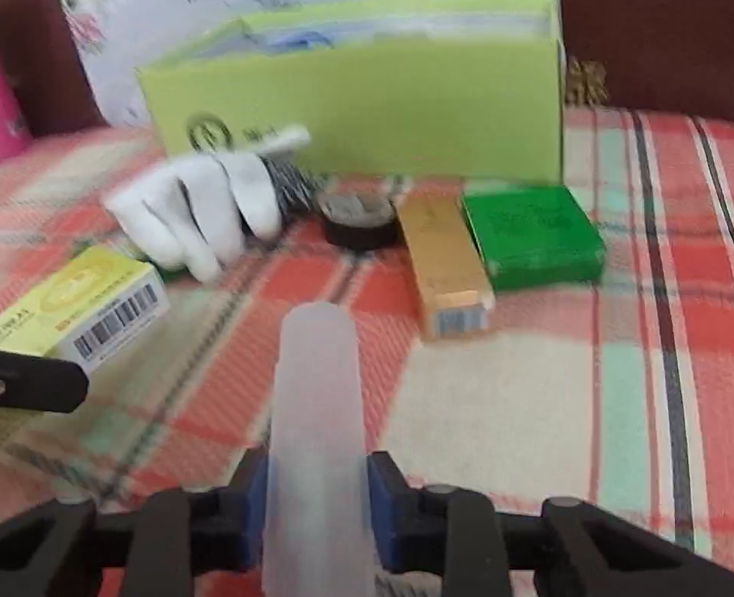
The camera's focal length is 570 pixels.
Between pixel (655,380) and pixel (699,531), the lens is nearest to pixel (699,531).
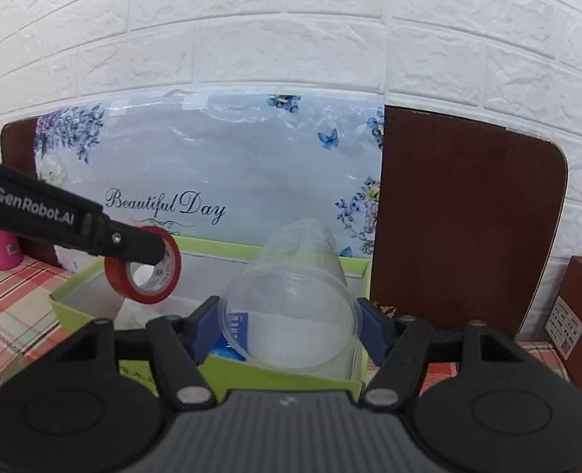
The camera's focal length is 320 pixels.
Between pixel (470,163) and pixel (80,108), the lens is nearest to pixel (470,163).
